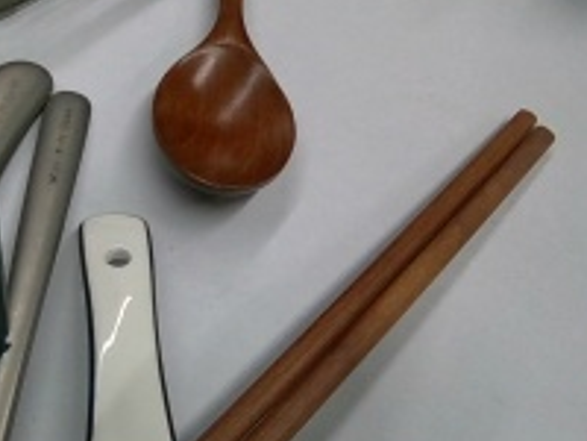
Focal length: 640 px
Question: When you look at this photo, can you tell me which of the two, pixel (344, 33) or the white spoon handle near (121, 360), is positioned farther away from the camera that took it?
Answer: Pixel (344, 33)

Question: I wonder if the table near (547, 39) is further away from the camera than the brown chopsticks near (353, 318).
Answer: Yep

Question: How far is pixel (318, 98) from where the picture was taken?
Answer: About 0.217 m

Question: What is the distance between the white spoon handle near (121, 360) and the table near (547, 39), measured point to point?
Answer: About 0.225 m

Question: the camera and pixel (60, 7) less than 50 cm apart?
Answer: Yep

